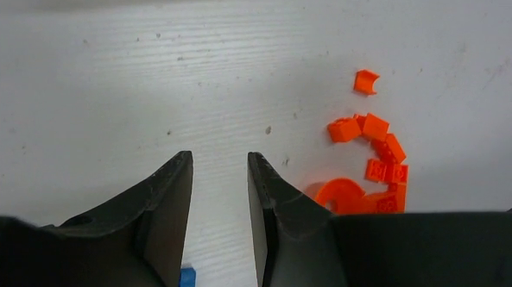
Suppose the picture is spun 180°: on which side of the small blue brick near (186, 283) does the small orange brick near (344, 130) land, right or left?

Left

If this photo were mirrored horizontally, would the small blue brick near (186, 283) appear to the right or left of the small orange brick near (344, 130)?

Right

